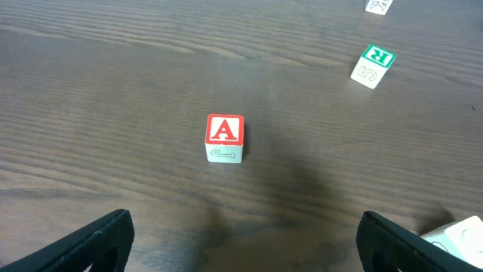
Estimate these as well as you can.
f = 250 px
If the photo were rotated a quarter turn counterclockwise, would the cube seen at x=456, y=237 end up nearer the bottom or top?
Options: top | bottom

top

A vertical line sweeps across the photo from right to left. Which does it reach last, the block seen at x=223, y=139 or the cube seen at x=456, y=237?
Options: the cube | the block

the block

